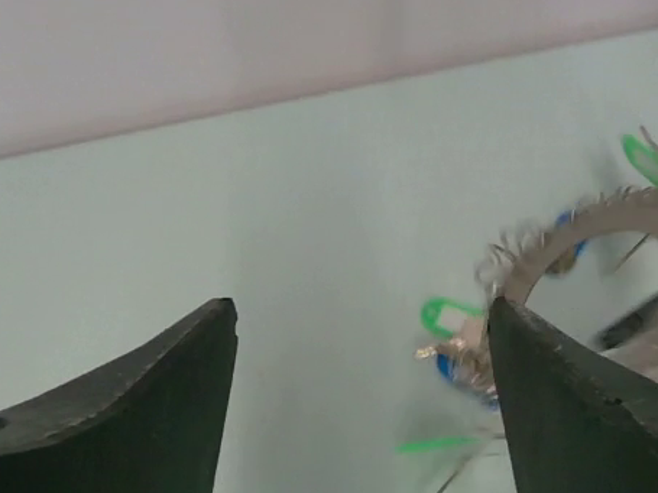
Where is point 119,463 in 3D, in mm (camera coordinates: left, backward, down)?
(26, -80, 27)

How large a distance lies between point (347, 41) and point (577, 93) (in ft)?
0.560

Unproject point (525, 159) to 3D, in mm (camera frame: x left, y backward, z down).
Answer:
(-135, -419, -60)

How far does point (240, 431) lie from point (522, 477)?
11.10 inches

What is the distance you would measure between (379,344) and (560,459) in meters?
0.288

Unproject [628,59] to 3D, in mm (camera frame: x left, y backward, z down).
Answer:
(-219, -439, -136)

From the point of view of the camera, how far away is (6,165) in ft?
1.746

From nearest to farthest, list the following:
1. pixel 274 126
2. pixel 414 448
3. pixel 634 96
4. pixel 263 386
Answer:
pixel 414 448
pixel 263 386
pixel 634 96
pixel 274 126

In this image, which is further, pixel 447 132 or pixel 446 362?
pixel 447 132

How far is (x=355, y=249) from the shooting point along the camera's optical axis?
41.7 centimetres

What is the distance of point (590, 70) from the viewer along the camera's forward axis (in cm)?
44.3

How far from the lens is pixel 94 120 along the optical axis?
1.674 ft

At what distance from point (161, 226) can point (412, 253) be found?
18.8 centimetres

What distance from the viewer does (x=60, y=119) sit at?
506 mm

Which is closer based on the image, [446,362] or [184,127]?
[446,362]

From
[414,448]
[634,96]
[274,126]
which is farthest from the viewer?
[274,126]

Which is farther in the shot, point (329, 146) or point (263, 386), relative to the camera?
point (329, 146)

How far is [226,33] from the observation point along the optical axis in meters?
0.441

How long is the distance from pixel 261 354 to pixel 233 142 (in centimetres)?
17.7

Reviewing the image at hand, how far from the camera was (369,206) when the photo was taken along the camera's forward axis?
431 millimetres

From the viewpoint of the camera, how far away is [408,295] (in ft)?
1.287

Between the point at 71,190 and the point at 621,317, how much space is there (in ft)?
1.346

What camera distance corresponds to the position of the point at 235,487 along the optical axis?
361 mm
